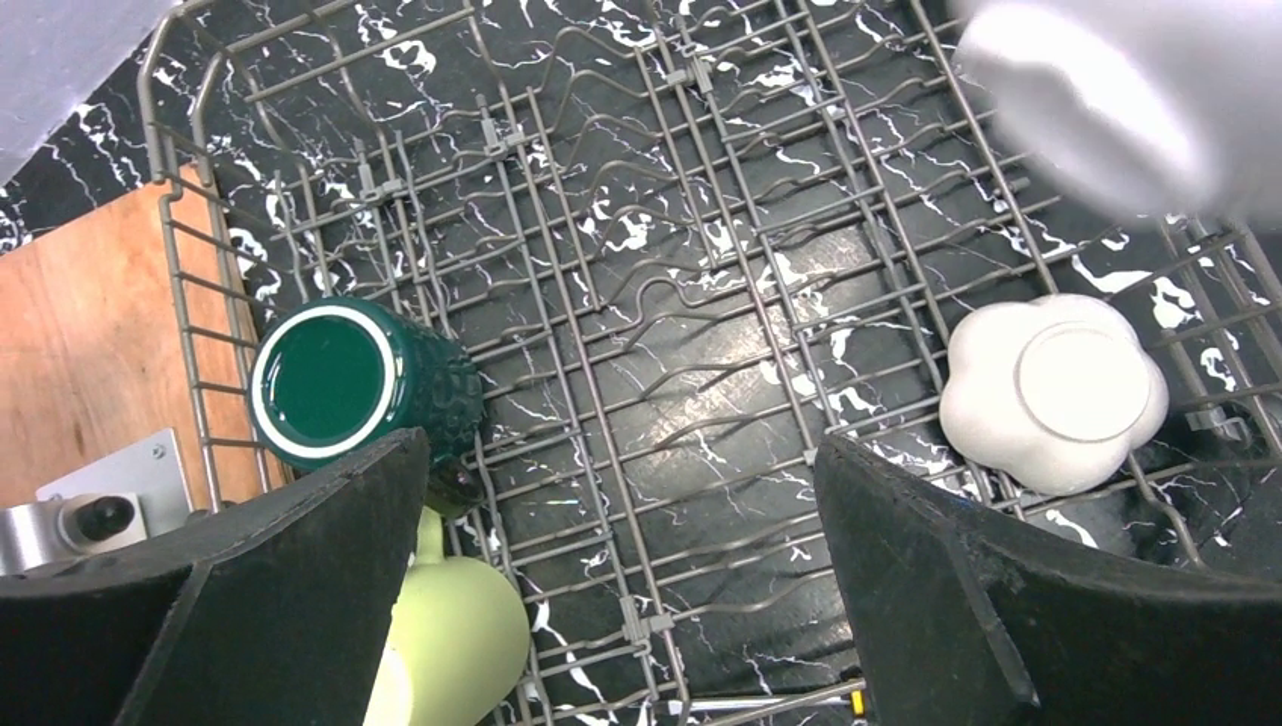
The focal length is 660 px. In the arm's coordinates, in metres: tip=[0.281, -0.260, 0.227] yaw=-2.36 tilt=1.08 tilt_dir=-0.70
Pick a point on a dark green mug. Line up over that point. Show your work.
Dark green mug: at (362, 377)
Going straight down, the gripper lands at: (686, 478)
Offset right in the image ~ -0.136 m
Offset up in the image ~ 0.040 m
Image right, in the arm's axes = (cos(yaw), sin(yaw)) = (cos(-2.36), sin(-2.36)) = (-0.710, -0.704)
Image up, in the arm's axes = (-sin(yaw), cos(yaw)) = (0.704, -0.710)
Move = offset right * image right + offset up * image up = -0.136 * (-0.710, -0.704) + 0.040 * (0.704, -0.710) = (0.125, 0.067) m
Target = tip + move = (0.281, -0.260) + (0.125, 0.067) = (0.406, -0.193) m
Length of the move = sqrt(0.125**2 + 0.067**2) = 0.142 m
Lined up before the move (within 0.02 m)? 0.142 >= 0.02, so no
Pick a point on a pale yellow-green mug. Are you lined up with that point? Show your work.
Pale yellow-green mug: at (455, 651)
Going straight down, the gripper lands at: (686, 478)
Offset right in the image ~ -0.090 m
Offset up in the image ~ -0.073 m
Image right, in the arm's axes = (cos(yaw), sin(yaw)) = (cos(-2.36), sin(-2.36)) = (-0.710, -0.704)
Image up, in the arm's axes = (-sin(yaw), cos(yaw)) = (0.704, -0.710)
Move = offset right * image right + offset up * image up = -0.090 * (-0.710, -0.704) + (-0.073) * (0.704, -0.710) = (0.013, 0.115) m
Target = tip + move = (0.281, -0.260) + (0.013, 0.115) = (0.294, -0.145) m
Length of the move = sqrt(0.013**2 + 0.115**2) = 0.116 m
Lined up (within 0.02 m)? 0.116 >= 0.02, so no
